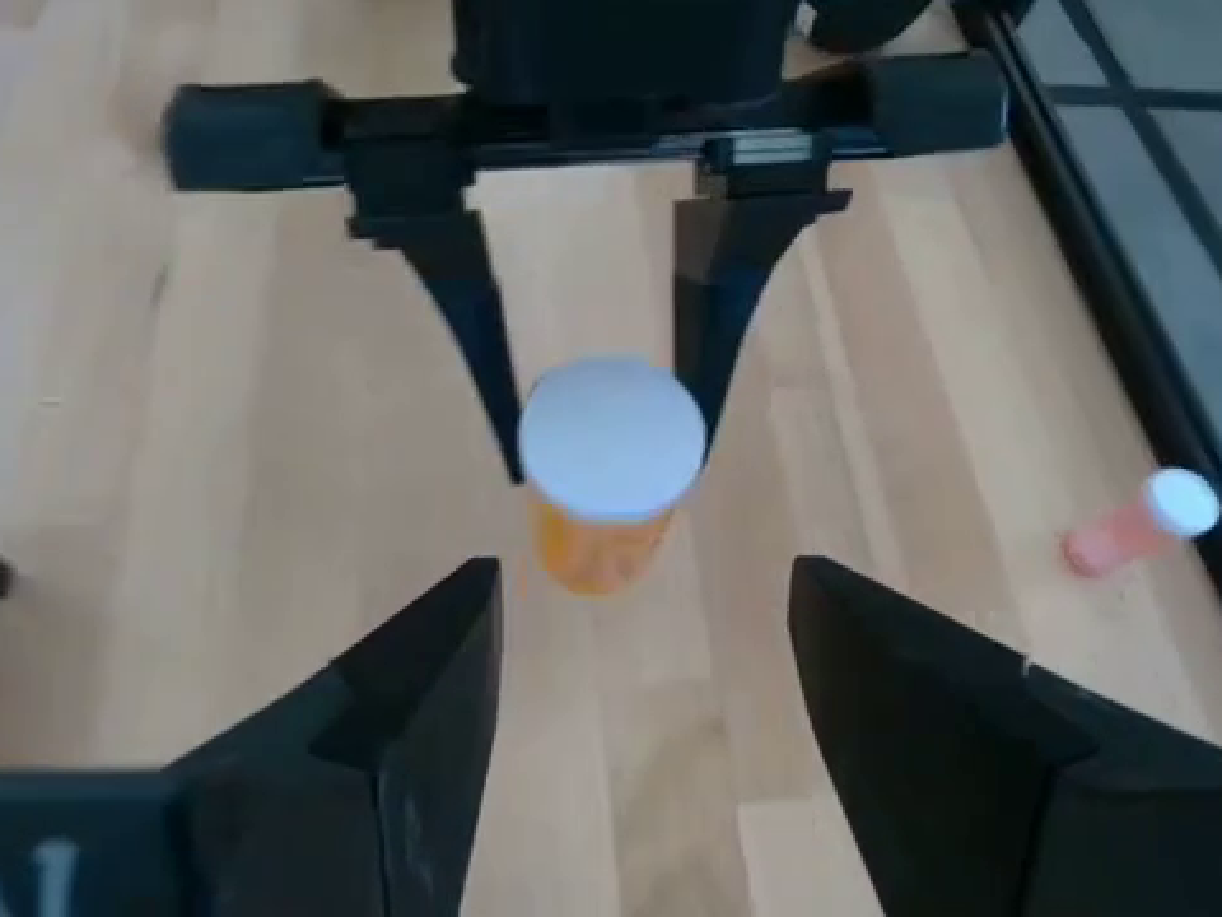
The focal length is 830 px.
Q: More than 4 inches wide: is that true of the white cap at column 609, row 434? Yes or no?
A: No
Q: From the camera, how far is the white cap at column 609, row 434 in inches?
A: 7.8 inches
